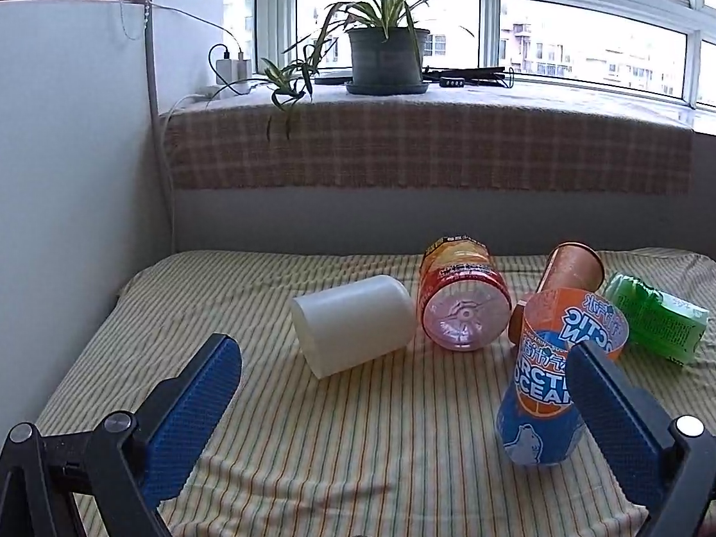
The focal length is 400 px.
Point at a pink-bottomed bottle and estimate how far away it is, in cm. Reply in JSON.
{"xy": [460, 308], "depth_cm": 34.8}
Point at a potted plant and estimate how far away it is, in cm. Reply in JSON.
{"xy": [384, 41], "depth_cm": 61.0}
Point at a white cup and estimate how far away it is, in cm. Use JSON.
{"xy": [352, 332], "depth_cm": 31.7}
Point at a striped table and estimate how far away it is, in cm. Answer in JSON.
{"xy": [270, 464], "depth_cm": 24.4}
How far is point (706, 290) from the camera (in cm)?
42.5
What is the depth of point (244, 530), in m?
0.188
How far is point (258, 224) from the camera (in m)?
0.632
